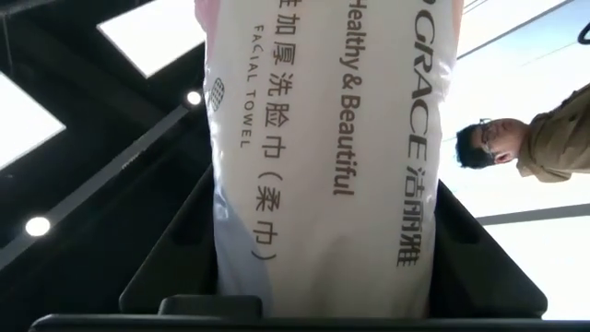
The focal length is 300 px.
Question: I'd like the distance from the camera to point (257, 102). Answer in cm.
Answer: Approx. 7.9 centimetres.

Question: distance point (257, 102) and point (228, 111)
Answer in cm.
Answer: Approx. 1.0 centimetres.

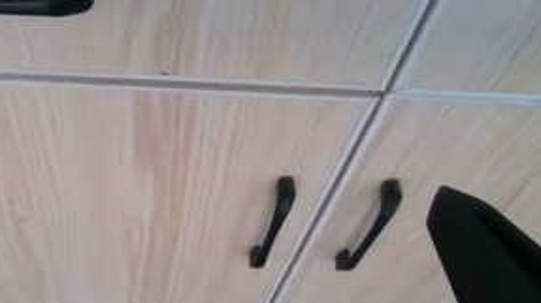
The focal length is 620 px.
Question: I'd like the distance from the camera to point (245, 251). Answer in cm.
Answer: Approx. 51.7 centimetres.

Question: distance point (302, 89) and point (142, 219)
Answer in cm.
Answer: Approx. 17.6 centimetres.

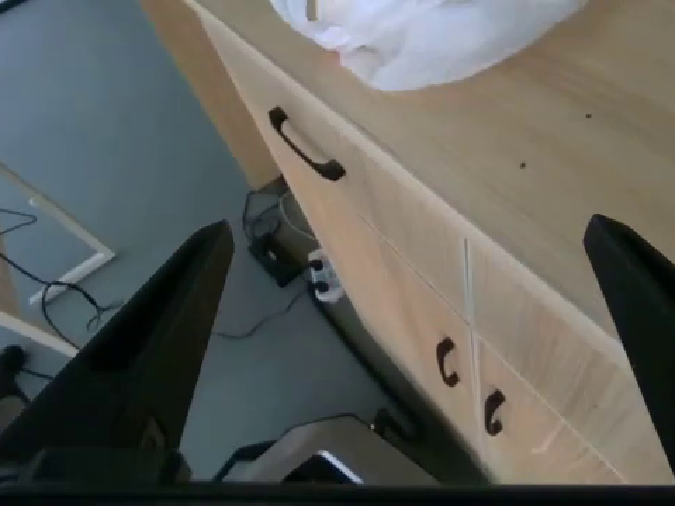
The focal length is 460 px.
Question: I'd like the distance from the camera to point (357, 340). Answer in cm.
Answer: Approx. 119.3 centimetres.

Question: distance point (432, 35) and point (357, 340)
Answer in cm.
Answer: Approx. 100.3 centimetres.

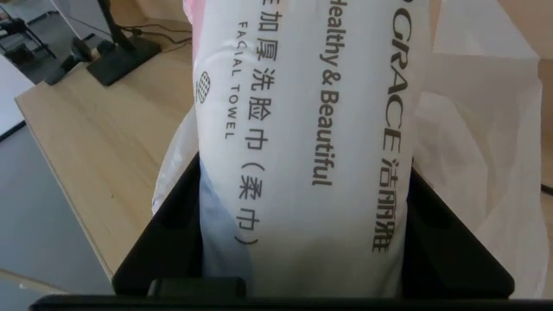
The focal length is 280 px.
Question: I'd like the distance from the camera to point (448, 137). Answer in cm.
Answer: Approx. 26.3 centimetres.

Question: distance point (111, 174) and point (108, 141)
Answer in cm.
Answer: Approx. 9.4 centimetres.

